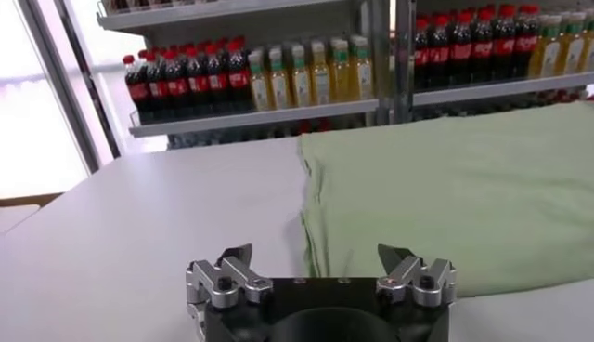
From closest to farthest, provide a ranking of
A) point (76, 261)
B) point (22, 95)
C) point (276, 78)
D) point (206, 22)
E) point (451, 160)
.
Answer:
point (76, 261)
point (451, 160)
point (276, 78)
point (206, 22)
point (22, 95)

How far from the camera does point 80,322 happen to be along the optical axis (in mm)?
239

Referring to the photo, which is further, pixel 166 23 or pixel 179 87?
pixel 166 23

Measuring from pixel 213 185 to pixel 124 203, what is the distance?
0.390 feet

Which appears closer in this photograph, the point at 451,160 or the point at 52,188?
the point at 451,160

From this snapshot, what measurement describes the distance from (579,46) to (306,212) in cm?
123.0

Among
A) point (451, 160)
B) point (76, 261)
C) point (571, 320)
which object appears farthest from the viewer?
point (451, 160)

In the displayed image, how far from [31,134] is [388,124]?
6.813 ft

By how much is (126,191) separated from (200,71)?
70.6cm

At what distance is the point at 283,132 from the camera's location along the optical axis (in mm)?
1329

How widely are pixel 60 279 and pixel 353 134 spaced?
455 mm

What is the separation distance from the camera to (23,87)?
1.703 metres

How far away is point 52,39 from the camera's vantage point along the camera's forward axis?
1578 millimetres

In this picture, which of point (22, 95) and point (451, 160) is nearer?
point (451, 160)

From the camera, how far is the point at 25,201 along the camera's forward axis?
1.914 m

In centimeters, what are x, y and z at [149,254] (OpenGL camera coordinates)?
(-15.2, -8.1, -30.7)

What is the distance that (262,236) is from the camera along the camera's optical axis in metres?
0.317

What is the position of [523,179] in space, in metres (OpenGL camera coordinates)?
(0.272, -0.007, -0.366)

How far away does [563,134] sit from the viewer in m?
0.464

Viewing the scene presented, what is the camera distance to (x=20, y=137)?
5.974ft

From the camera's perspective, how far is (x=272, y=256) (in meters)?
0.288

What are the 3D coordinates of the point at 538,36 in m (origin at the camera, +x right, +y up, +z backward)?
(0.806, 0.461, -1.017)

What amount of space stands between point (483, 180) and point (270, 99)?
0.823 meters
